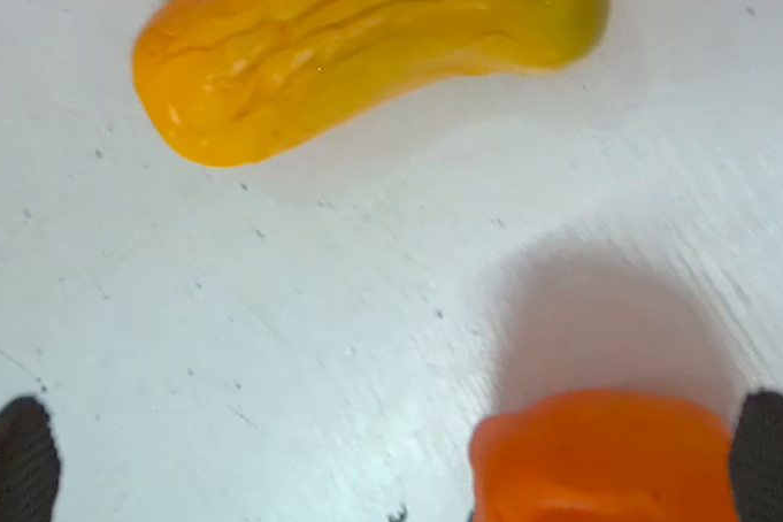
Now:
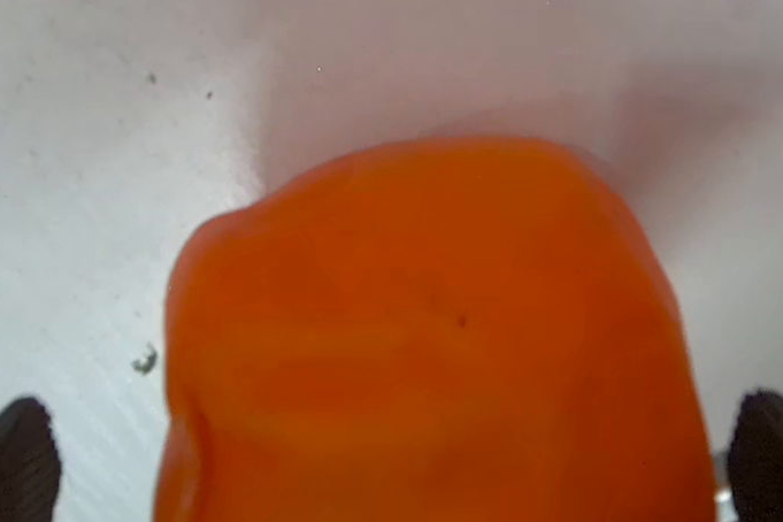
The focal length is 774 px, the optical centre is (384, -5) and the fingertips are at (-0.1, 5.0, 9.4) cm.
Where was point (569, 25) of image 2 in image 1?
[718, 330]
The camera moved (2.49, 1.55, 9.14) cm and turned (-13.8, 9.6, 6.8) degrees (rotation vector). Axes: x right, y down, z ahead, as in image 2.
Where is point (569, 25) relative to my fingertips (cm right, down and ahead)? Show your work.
Same point in image 1: (718, 330)
Lens distortion: small, but non-square pixels can throw off triangulation
Depth ≈ 12.4 cm
Right of the camera = (x - centre x) × depth / focal length = (569 - 384) × 12.4 / 774 = 3.0 cm
Down from the camera = (y - centre y) × depth / focal length = (25 - (-5)) × 12.4 / 774 = 0.5 cm
From the fingertips = (right, down, depth) - fingertips = (3.0, 0.5, 12.4) - (-0.1, 5.0, 9.4) = (3.1, -4.5, 3.0) cm
Is that point where the fingertips would close? no
